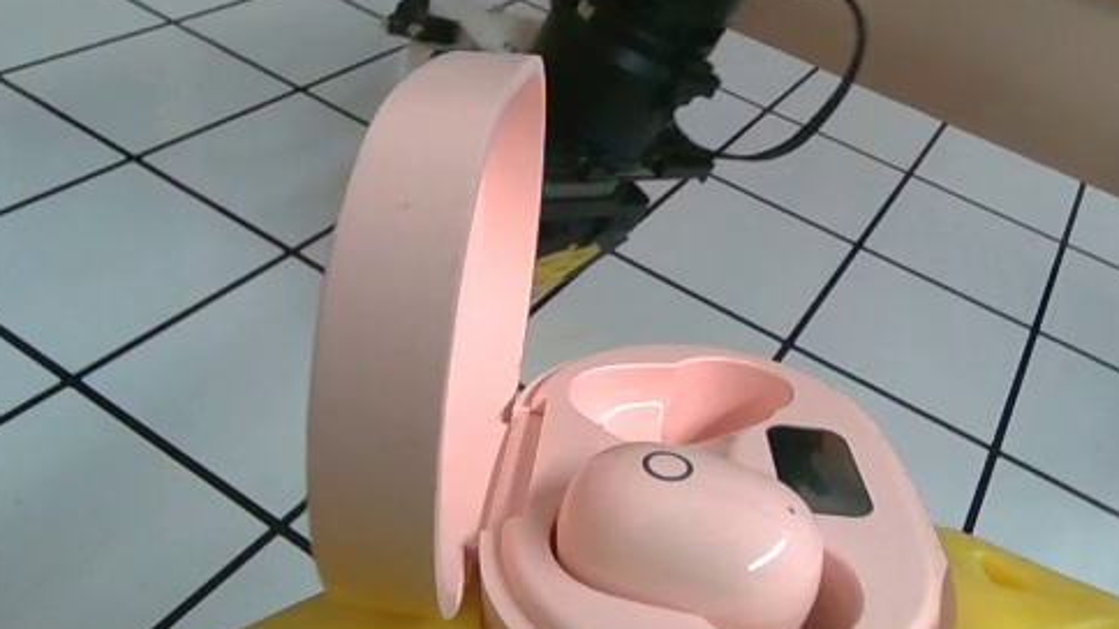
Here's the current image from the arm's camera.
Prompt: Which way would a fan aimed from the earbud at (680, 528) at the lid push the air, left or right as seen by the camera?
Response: Left

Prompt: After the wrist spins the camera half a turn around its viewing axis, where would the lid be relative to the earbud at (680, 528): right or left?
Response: Right

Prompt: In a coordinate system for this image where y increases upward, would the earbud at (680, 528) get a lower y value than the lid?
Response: Yes

